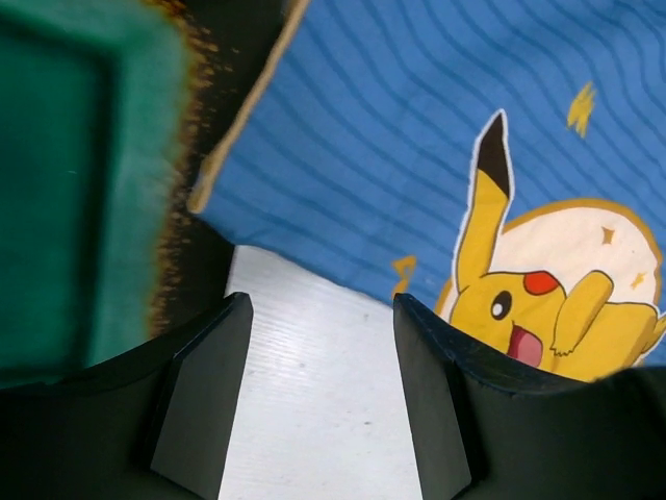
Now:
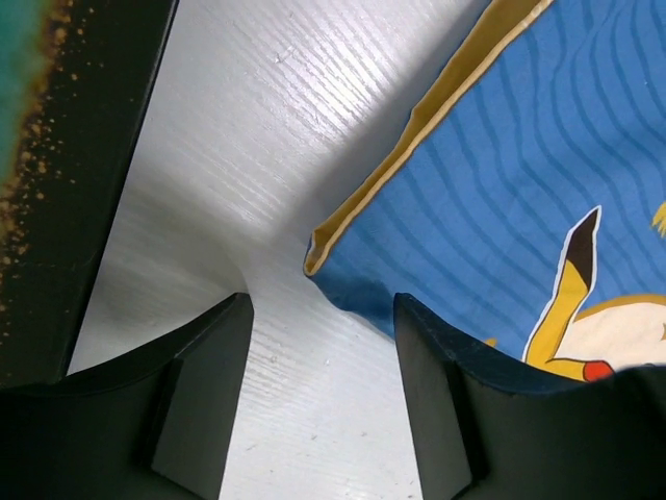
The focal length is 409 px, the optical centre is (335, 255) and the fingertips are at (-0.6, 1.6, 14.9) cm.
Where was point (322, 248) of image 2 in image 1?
[204, 183]
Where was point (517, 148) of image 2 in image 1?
[394, 56]
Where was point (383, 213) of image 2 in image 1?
[260, 137]
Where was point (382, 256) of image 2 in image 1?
[270, 184]
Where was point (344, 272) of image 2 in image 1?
[233, 205]
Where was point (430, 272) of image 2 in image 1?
[329, 195]
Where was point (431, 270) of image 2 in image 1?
[329, 193]
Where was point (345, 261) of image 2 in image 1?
[231, 194]
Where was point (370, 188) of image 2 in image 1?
[244, 114]
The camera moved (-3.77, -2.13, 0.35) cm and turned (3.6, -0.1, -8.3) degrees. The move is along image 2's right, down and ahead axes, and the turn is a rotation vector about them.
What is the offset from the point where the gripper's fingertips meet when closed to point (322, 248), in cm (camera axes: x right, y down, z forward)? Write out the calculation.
In image 1: (204, 183)
Lens distortion: small
Without the rotation = (204, 183) rotated by (-3.6, 0.1, 8.3) degrees = (216, 191)
Shift in x = 216 - 322 = -106 px
Pixels from centre = 216 - 335 = -119 px
Depth = (focal length · move right - pixels from centre · move ahead) / shift = (409 · (-3.77) - (-119) · 0.35) / (-106) = (-1541.93 - (-41.65)) / (-106) = -1500.28 / (-106) = 14.2 cm
Right of the camera = (x - centre x) · depth / focal length = (322 - 335) · 14.2 / 409 = -0.5 cm
Down from the camera = (y - centre y) · depth / focal length = (248 - 255) · 14.2 / 409 = -0.2 cm
From the fingertips = (right, down, depth) - fingertips = (-0.5, -0.2, 14.2) - (-0.6, 1.6, 14.9) = (0.1, -1.8, -0.7) cm
If I closed now, would that point be between the fingertips? maybe
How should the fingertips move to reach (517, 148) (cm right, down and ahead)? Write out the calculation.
In image 1: (394, 56)
Lens distortion: small
Without the rotation = (394, 56) rotated by (-3.6, 0.1, 8.3) degrees = (419, 97)
Shift in x = 419 - 517 = -98 px
Pixels from centre = 419 - 335 = 84 px
Depth = (focal length · move right - pixels from centre · move ahead) / shift = (409 · (-3.77) - 84 · 0.35) / (-98) = (-1541.93 - 29.4) / (-98) = -1571.33 / (-98) = 16.0 cm
Right of the camera = (x - centre x) · depth / focal length = (517 - 335) · 16.0 / 409 = 7.1 cm
Down from the camera = (y - centre y) · depth / focal length = (148 - 255) · 16.0 / 409 = -4.2 cm
From the fingertips = (right, down, depth) - fingertips = (7.1, -4.2, 16.0) - (-0.6, 1.6, 14.9) = (7.7, -5.8, 1.1) cm
If I closed now, would that point be between the fingertips? no
